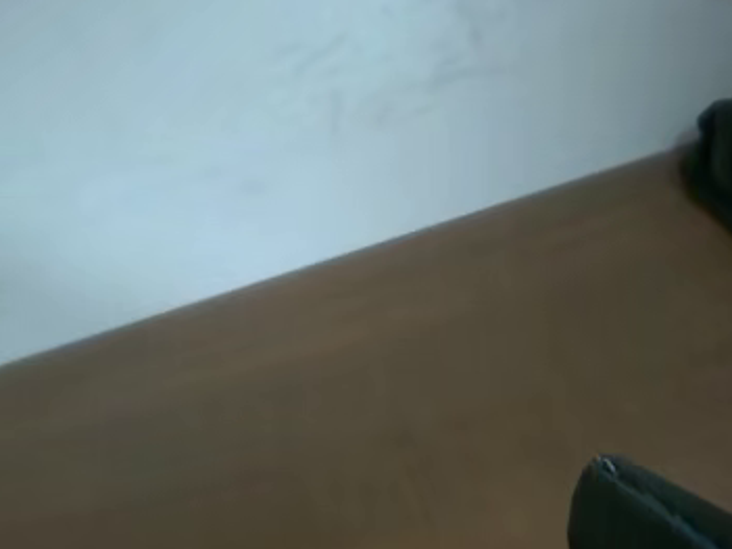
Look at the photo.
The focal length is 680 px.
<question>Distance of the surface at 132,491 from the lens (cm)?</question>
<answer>46.6cm</answer>
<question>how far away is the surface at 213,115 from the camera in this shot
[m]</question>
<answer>0.598m</answer>
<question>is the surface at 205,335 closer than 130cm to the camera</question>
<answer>yes</answer>
